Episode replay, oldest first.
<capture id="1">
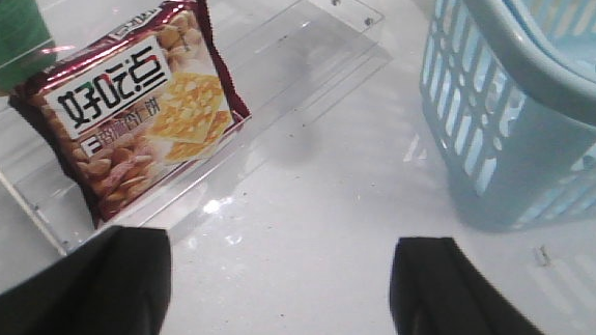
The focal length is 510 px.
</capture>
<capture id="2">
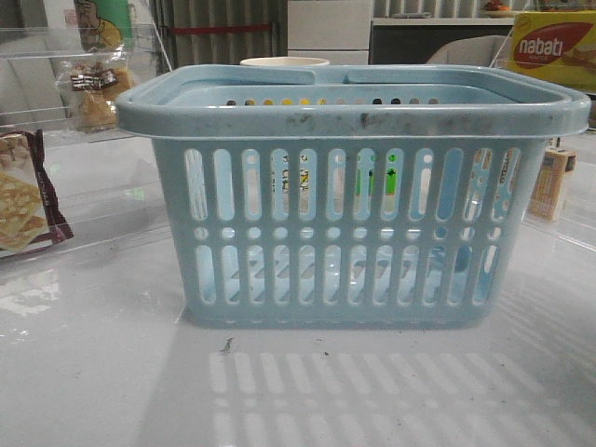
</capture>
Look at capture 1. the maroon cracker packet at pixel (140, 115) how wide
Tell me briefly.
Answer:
I'd say 137 millimetres.
